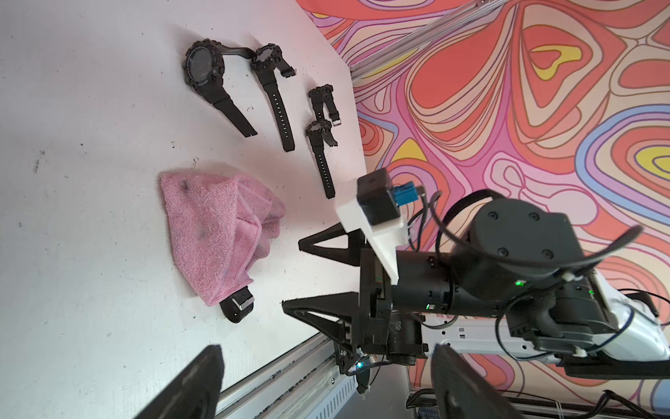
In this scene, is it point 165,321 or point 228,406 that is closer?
point 165,321

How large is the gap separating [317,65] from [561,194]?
0.678 metres

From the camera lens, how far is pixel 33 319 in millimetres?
166

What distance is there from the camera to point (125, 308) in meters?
0.212

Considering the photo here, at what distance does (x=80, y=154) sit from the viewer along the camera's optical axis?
0.677ft

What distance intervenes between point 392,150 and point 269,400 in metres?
0.737

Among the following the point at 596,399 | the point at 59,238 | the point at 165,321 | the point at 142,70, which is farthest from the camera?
the point at 596,399

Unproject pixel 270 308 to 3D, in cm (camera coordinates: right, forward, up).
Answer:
(-9.1, 35.5, -12.9)

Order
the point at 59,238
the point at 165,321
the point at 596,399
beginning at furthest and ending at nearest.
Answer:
1. the point at 596,399
2. the point at 165,321
3. the point at 59,238

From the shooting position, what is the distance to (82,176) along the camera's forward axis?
0.205 metres

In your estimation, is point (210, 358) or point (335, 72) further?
point (335, 72)

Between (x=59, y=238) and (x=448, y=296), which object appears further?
(x=448, y=296)

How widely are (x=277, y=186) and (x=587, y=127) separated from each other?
74.9cm

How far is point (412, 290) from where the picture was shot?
249 millimetres

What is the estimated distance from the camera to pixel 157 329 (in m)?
0.229

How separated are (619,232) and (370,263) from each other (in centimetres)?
70.5

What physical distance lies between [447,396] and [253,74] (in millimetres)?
469

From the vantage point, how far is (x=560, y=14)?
0.694m

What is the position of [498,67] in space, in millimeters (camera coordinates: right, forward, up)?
(458, 749, 372)

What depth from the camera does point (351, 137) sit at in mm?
776

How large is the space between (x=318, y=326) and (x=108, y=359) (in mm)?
173

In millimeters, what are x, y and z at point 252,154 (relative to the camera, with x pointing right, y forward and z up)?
(-125, 387, 78)

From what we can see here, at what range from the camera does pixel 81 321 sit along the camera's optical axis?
0.613 feet
